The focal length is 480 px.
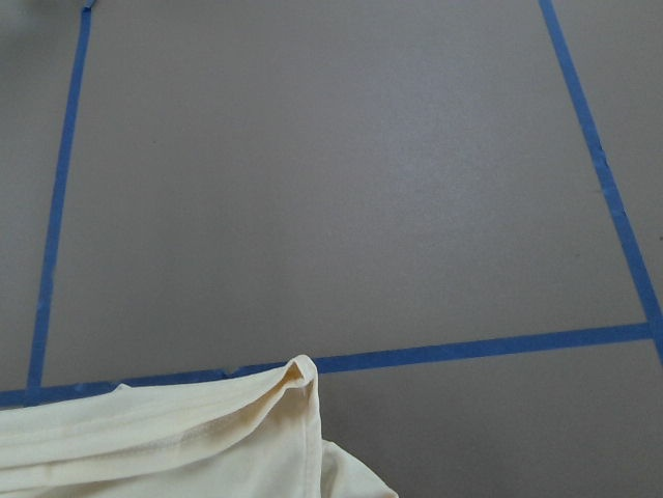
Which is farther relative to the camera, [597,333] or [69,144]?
[69,144]

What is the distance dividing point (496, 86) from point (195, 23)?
26.5 cm

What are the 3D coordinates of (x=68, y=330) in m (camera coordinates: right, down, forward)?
(-0.180, 0.057, 0.326)

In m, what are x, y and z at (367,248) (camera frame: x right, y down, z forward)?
(0.024, 0.001, 0.328)

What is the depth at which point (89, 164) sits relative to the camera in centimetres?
37.7

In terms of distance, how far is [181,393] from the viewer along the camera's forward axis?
0.289 meters

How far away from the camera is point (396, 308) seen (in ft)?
1.018

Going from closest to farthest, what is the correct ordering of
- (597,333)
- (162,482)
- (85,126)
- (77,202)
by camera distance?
1. (162,482)
2. (597,333)
3. (77,202)
4. (85,126)

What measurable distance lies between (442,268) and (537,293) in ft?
0.198

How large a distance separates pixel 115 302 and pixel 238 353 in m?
0.097

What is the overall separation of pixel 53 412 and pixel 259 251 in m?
0.162

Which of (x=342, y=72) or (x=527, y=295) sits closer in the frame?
(x=527, y=295)

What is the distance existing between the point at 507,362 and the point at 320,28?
1.000 ft

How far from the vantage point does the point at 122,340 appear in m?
0.320

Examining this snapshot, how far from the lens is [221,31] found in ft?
1.372

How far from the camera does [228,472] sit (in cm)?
27.0

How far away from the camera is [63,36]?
435 millimetres

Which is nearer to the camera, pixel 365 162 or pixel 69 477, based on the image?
pixel 69 477

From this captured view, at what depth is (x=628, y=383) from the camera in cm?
28.0

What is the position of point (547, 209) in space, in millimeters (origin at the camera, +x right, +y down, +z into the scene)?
(146, -26, 326)

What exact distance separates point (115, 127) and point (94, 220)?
0.276ft

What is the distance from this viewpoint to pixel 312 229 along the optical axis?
0.337 m

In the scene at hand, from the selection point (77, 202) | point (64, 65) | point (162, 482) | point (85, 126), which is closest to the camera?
point (162, 482)
